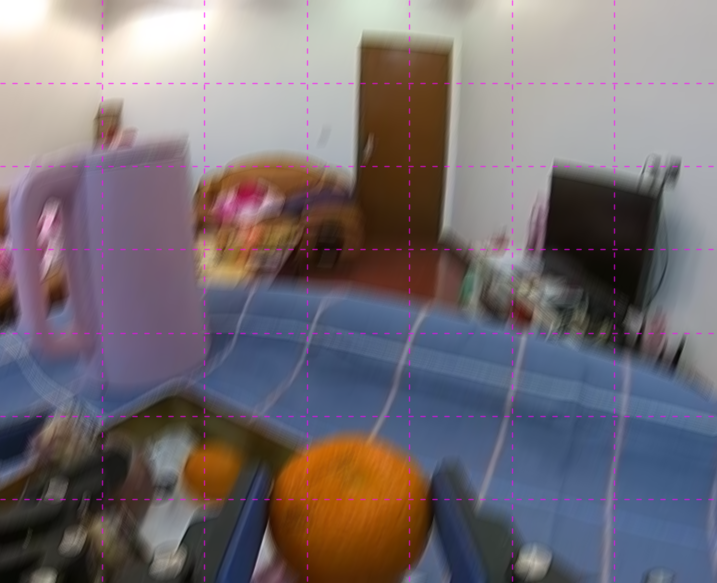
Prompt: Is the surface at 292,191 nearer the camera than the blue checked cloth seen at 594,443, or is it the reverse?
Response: the blue checked cloth seen at 594,443

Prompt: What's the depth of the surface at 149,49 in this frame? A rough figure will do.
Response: 361 centimetres

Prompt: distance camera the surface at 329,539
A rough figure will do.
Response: 9 centimetres

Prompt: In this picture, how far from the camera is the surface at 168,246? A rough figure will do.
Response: 35 centimetres

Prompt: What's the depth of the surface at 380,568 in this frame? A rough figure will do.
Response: 9 centimetres

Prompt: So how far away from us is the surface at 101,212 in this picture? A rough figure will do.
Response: 30 centimetres

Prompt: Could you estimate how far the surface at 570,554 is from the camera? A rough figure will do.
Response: 20 centimetres

